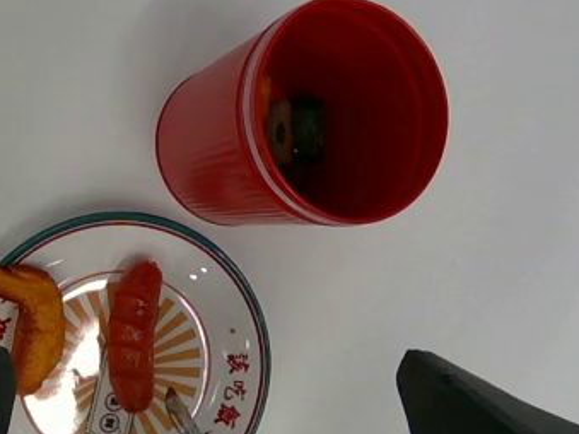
Seen from the camera, of the surface at <487, 390> and the surface at <456, 217> the further one is the surface at <456, 217>.
The range from the camera to the surface at <205, 378> is 44 cm.
By my estimate, the surface at <35, 16> is 40 cm from the camera.
The camera is separated from the surface at <151, 132> by 43 cm.
From where the picture was taken, the surface at <523, 82> is about 57 cm away.
Measured in 3D, the distance from the surface at <456, 217> to the surface at <35, 16> is 34 cm.
From the viewpoint of this photo, the surface at <414, 337> is 52 cm away.
